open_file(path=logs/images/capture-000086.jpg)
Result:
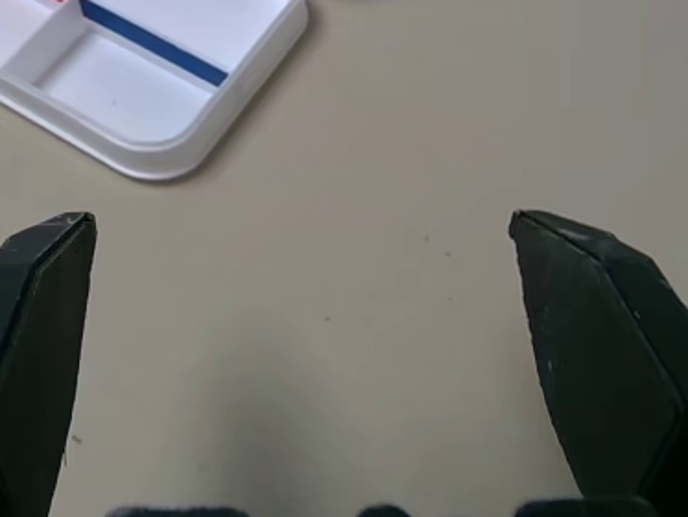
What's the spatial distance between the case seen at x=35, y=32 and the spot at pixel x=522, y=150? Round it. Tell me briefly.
About 15 centimetres apart.

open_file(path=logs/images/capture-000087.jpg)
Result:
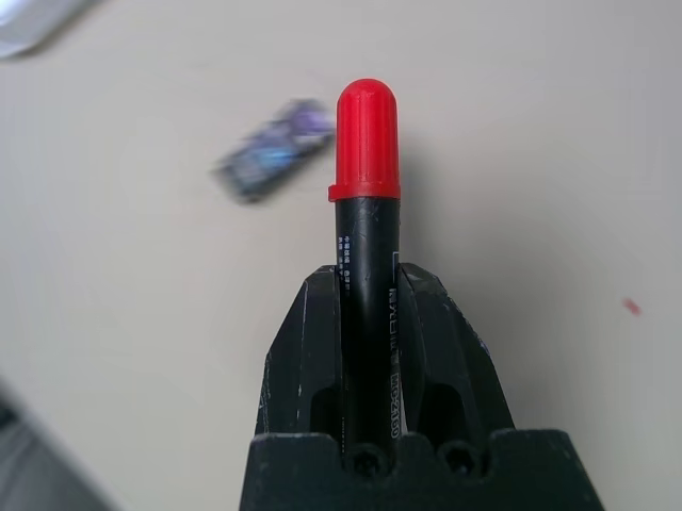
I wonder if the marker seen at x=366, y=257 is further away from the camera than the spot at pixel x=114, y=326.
No.

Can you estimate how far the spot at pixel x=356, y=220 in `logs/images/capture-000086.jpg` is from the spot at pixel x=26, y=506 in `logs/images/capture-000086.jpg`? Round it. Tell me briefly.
Around 13 centimetres, point to point.

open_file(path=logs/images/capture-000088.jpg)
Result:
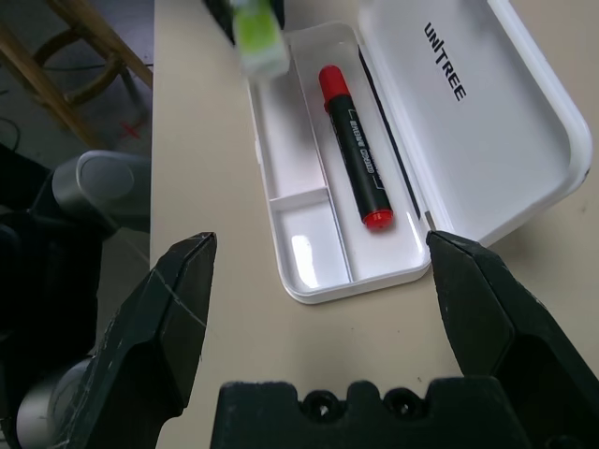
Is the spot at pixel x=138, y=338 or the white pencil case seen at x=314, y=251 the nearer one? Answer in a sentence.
It looks like the spot at pixel x=138, y=338 is nearer.

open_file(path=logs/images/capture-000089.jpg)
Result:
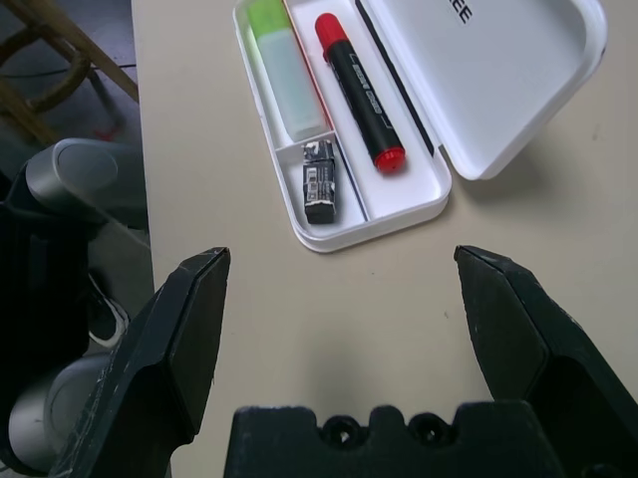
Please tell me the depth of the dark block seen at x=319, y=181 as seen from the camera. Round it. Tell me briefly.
Estimated at 21 centimetres.

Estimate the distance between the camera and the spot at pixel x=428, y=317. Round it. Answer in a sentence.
It's 19 centimetres away.

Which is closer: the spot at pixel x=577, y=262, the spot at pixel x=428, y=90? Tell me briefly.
Closer: the spot at pixel x=577, y=262

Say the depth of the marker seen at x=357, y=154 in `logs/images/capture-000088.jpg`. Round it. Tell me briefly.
About 22 centimetres from the camera.

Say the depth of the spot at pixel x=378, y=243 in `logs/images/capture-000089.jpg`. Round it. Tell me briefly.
Estimated at 21 centimetres.

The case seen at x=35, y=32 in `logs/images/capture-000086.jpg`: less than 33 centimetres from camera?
Yes.

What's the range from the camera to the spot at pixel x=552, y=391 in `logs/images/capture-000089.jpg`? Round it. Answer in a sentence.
It's 8 centimetres away.

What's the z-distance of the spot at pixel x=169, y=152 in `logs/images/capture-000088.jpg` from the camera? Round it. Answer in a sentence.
The camera is 27 centimetres from the spot at pixel x=169, y=152 in `logs/images/capture-000088.jpg`.

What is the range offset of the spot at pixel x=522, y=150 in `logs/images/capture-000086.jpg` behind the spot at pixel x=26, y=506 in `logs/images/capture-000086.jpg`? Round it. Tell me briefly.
Roughly 13 centimetres farther from the camera.

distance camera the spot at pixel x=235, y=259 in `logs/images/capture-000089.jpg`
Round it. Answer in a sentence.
Its depth is about 21 centimetres.

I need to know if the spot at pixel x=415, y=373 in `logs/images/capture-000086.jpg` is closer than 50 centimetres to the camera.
Yes.

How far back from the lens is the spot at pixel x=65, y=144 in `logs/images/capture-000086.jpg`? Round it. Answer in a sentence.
That's 20 centimetres.

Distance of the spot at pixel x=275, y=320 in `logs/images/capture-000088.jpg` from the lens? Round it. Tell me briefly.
Roughly 21 centimetres from the viewpoint.

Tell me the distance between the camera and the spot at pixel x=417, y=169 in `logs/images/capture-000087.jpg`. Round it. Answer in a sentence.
It's about 17 centimetres away.

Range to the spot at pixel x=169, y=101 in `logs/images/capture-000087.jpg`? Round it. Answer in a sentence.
It's roughly 17 centimetres from the lens.

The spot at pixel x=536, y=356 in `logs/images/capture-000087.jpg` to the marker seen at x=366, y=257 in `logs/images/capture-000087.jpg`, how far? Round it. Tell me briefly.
Estimated: 10 centimetres.

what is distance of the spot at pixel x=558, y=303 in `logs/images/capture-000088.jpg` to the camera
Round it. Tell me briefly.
Depth: 18 centimetres.

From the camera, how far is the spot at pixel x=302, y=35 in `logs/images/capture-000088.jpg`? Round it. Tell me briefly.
Roughly 28 centimetres.

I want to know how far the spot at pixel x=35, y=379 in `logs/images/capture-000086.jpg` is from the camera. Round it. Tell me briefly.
9 centimetres.

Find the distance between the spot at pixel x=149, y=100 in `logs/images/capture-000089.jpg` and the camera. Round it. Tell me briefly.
Around 27 centimetres.

